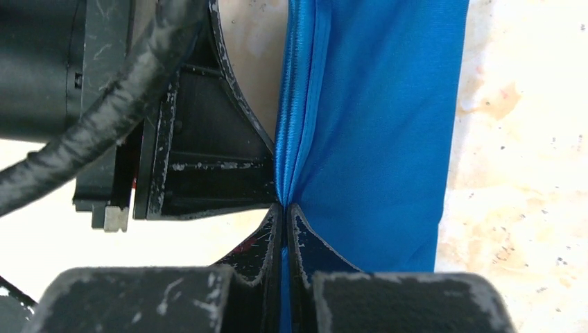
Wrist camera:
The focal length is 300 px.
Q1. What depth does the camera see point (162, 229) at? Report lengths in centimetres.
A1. Somewhere near 19.9 cm.

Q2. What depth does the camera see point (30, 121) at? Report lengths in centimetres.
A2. Somewhere near 9.2 cm.

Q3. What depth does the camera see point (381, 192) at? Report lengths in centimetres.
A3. Somewhere near 16.3 cm.

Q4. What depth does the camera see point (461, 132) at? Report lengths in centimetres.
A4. Somewhere near 15.8 cm.

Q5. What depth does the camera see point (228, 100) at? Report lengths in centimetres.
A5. Somewhere near 12.4 cm.

